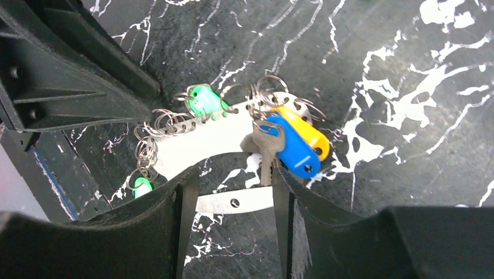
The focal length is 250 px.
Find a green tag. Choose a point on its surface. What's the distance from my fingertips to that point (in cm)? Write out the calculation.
Where the fingertips would meet: at (234, 172), depth ≈ 14.9 cm
Green tag: at (206, 103), depth ≈ 19.9 cm
Forward = object depth - fingertip depth = 19.9 - 14.9 = 5.0 cm
Right of the fingertips ≈ -2.4 cm
Down from the fingertips ≈ -4.8 cm
Distance = sqrt(forward^2 + right^2 + down^2) = sqrt(5.0^2 + (-2.4)^2 + (-4.8)^2) = 7.3 cm
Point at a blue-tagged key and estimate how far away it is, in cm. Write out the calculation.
Position in the image: (299, 157)
Edges: (279, 157), (301, 137)
Size in the image = sqrt((301 - 279)^2 + (157 - 137)^2) = 30 px
True size ≈ 2.0 cm
Depth = focal length * true size / size in the image = 250 * 2.0 / 30 = 16.7 cm
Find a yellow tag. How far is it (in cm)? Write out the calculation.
Position in the image: (311, 135)
Edges: (281, 106), (328, 154)
Size in the image = sqrt((328 - 281)^2 + (154 - 106)^2) = 67 px
True size ≈ 4.4 cm
Depth = focal length * true size / size in the image = 250 * 4.4 / 67 = 16.4 cm
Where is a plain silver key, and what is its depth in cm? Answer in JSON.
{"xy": [270, 142], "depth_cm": 16.9}
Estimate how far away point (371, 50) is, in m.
0.146
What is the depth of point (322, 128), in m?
0.166
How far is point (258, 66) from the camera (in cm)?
17.7
